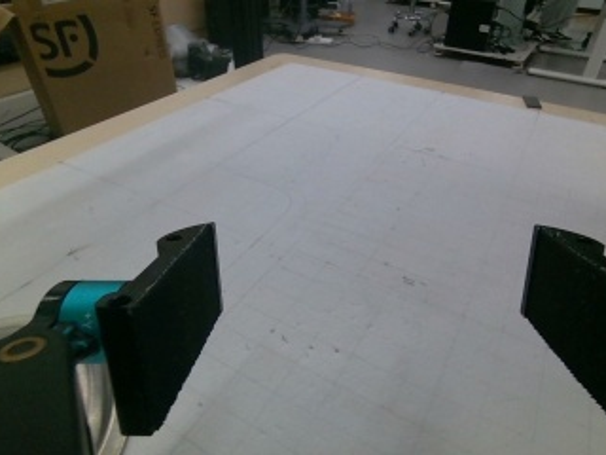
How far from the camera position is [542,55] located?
3.057 meters

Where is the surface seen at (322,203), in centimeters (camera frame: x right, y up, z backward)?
(1.7, 2.0, -34.4)

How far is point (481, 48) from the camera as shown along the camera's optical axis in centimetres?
282.6

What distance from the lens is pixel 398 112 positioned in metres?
0.503

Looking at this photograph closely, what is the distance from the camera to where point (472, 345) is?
8.96 inches

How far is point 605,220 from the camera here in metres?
0.324

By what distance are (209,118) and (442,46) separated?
300.0 cm

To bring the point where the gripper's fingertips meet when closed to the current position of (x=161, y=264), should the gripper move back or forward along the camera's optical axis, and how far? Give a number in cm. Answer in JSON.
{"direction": "back", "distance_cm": 3.1}

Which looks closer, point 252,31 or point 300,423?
point 300,423

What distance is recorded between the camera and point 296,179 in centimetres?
37.6

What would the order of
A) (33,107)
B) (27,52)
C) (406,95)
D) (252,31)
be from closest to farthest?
(406,95) → (252,31) → (27,52) → (33,107)

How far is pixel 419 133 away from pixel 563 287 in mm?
396

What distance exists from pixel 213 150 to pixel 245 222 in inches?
5.16

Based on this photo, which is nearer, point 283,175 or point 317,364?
point 317,364

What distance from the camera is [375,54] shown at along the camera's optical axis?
9.926 ft

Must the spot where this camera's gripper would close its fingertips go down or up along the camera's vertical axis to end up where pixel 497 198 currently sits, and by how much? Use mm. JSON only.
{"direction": "up", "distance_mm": 32}

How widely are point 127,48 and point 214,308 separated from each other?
1.870 meters

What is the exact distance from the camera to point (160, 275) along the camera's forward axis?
7.6cm

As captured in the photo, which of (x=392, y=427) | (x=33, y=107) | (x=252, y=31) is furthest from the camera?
(x=33, y=107)

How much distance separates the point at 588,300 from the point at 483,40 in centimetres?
326.8

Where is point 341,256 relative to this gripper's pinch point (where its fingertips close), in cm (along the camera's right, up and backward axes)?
(1.0, -1.4, -17.8)

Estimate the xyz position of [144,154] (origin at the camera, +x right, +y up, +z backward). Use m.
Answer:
(-0.156, 0.072, -0.414)

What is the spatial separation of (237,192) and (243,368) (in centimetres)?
17.6

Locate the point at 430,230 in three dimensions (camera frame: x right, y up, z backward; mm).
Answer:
(100, -2, -315)

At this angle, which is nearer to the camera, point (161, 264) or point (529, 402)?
point (161, 264)

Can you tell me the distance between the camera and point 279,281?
10.68 inches

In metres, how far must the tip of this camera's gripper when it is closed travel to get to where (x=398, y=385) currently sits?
0.128
